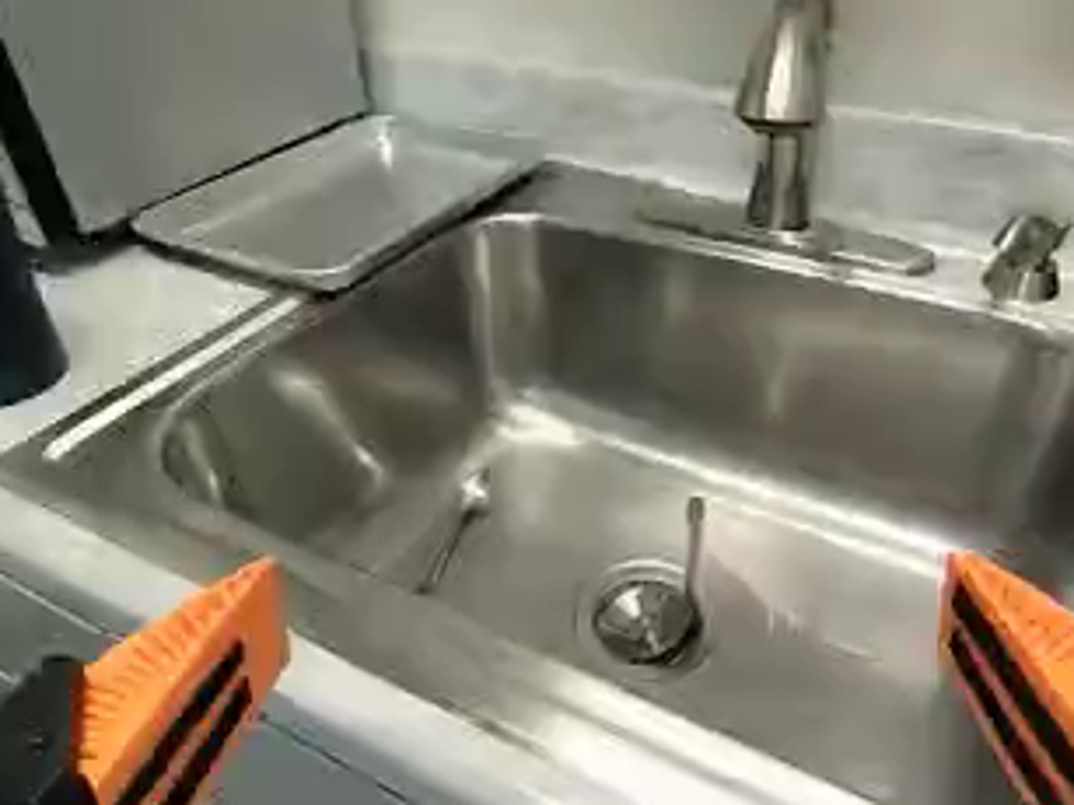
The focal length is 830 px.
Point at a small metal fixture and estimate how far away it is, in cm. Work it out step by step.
Position in the image: (1030, 257)
Edge pixels: (1017, 299), (1031, 213)
Apparent span = √((1031 − 1017)² + (299 − 213)²) = 87 px
Physical span ≈ 6.2 cm
Distance = focal length × physical span ÷ apparent span = 830 × 6.2 ÷ 87 = 59.1 cm
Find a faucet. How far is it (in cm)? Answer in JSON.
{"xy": [785, 89], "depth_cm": 43.2}
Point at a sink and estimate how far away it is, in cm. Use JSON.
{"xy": [683, 407], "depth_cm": 74.8}
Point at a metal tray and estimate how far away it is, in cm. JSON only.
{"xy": [334, 197], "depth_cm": 78.3}
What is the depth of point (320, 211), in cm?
75.4
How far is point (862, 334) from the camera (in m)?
0.644
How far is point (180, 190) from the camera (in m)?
0.714
